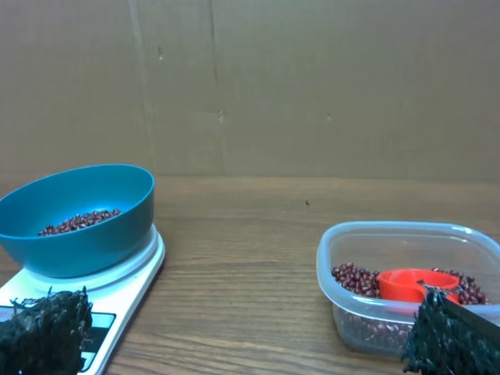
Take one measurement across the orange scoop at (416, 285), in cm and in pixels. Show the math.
True span ≈ 6.2 cm
Opposite edges: (379, 285), (457, 285)
Apparent span = 457 − 379 = 78 px
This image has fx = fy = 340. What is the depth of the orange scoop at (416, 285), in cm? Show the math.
Distance = focal length × true span / apparent span = 340 × 6.2 / 78 = 27.0 cm
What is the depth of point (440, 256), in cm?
33.2
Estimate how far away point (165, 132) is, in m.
0.636
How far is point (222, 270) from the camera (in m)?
0.397
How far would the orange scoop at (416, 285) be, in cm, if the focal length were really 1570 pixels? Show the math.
Distance = focal length × true span / apparent span = 1570 × 6.2 / 78 = 124.8 cm
